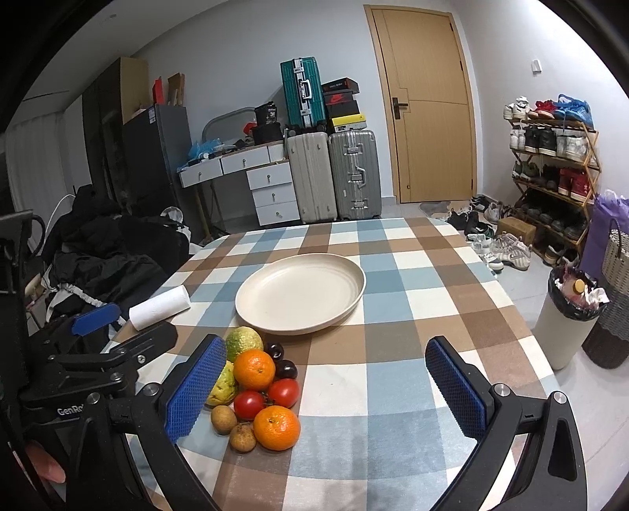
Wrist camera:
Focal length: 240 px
The nearer to the camera, of the spot at pixel (516, 381) and the spot at pixel (186, 212), is the spot at pixel (516, 381).
The spot at pixel (323, 302) has a depth from the camera of 0.35 m.
The camera sees the spot at pixel (245, 214) at a depth of 2.32 m.
The spot at pixel (295, 73) is at a depth of 1.34 m.
In this image, the depth of the spot at pixel (304, 147) is roughly 1.61 m.
Measured from the camera, the spot at pixel (254, 212) is 2.31 m away.
